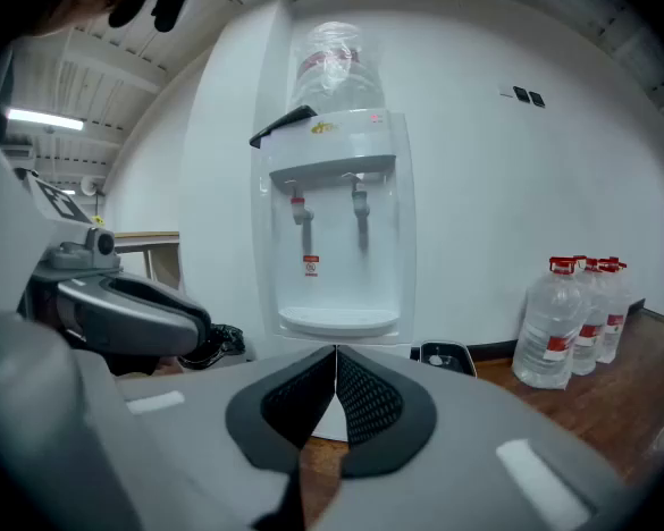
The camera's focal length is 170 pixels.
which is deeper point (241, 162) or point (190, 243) Point (190, 243) lies farther out.
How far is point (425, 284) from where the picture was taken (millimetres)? I'd say 617 mm.
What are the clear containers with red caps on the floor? Large plastic water bottles.
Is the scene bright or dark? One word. Bright
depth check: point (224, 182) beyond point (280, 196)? Yes.
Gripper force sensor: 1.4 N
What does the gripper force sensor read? The gripper force sensor reads 1.4 N.
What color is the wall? The wall is white.
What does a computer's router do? A router directs data between networks, such as a home network and the internet.
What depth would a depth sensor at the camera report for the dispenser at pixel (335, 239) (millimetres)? 329 mm, roughly.
